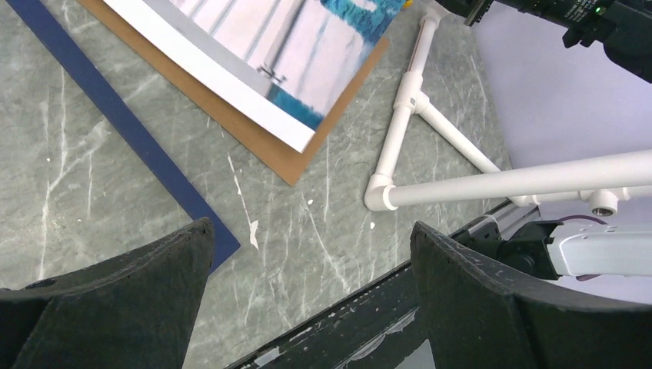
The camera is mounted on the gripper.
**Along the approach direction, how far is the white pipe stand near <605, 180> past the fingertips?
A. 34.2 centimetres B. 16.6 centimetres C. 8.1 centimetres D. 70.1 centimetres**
C. 8.1 centimetres

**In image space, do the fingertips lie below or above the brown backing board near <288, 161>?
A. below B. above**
A. below

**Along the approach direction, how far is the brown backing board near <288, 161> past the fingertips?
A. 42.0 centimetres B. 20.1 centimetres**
B. 20.1 centimetres

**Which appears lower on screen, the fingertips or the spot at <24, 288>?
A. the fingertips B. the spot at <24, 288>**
B. the spot at <24, 288>

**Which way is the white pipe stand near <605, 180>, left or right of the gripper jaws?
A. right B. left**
A. right

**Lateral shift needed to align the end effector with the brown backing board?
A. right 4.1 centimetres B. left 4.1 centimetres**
B. left 4.1 centimetres

